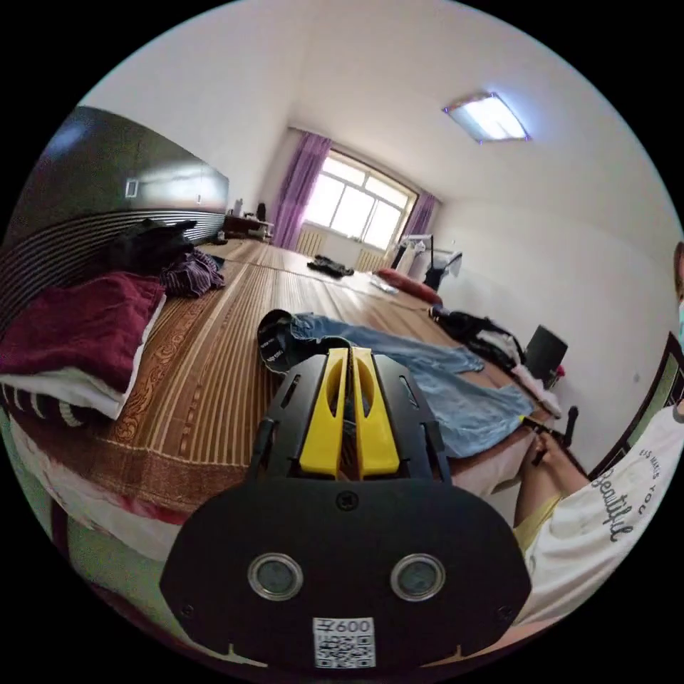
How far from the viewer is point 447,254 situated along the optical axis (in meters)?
3.411

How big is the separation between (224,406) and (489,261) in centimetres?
449.7

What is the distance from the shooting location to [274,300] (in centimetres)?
71.1

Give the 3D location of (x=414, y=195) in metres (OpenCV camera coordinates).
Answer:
(1.724, -3.860, 4.023)

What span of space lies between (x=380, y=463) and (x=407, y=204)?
580.2 centimetres

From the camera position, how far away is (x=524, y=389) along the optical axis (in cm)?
90.1

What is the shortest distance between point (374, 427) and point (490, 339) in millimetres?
1523

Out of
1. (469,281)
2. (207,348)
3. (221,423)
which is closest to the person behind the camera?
(221,423)

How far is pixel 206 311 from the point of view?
0.485m

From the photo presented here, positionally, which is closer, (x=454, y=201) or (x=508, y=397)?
(x=508, y=397)

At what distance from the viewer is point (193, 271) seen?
50.2 centimetres

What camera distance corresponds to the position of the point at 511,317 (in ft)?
8.928

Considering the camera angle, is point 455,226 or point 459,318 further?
point 455,226

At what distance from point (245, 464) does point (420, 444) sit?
9.61 inches

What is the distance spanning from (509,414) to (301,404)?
3.051ft

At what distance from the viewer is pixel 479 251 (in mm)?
3307

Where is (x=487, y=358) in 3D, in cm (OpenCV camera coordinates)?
(93.1, 5.5, 112.9)

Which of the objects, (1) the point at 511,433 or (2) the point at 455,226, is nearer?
(1) the point at 511,433

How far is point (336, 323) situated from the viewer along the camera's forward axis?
0.586 m

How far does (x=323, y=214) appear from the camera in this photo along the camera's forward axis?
3.914 meters

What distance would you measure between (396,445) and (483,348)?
140.9 cm

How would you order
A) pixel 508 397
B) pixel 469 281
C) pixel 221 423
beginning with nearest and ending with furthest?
pixel 221 423 < pixel 508 397 < pixel 469 281

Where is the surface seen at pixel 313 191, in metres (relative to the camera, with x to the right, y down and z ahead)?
(-0.663, -3.298, 3.423)
